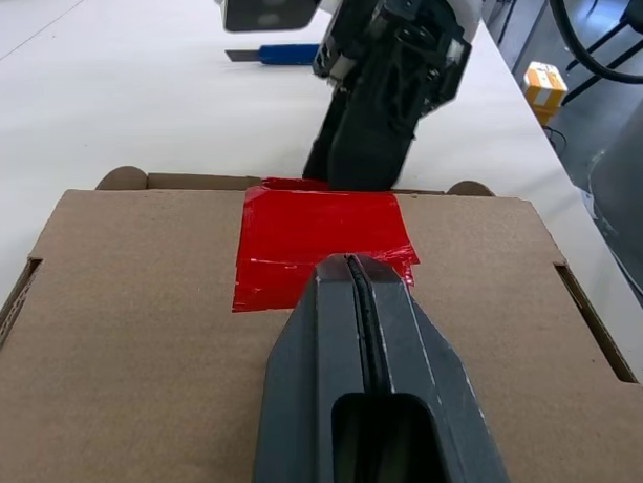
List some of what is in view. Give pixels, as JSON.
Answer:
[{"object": "blue cutter", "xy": [282, 55]}]

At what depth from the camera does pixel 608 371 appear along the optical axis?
3.78 inches

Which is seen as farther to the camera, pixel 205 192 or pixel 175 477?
pixel 205 192

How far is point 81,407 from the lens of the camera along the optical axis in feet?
0.273

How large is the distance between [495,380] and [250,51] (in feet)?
1.203

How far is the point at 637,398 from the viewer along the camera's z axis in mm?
92

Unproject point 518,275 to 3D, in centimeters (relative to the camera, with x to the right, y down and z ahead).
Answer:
(5.6, 1.0, 11.7)

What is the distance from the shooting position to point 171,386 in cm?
8.7

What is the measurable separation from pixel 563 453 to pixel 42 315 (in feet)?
0.395

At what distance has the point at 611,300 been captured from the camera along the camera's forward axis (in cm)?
22.2

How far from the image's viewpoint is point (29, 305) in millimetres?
99

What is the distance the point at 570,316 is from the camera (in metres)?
0.107

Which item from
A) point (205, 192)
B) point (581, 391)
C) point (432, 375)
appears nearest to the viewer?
point (432, 375)

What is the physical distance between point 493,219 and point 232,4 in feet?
0.432

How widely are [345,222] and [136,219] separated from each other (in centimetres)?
6.1

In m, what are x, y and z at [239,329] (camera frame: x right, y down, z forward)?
(-0.019, 0.021, 0.097)

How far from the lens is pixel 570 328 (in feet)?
0.344

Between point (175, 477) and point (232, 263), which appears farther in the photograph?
point (232, 263)
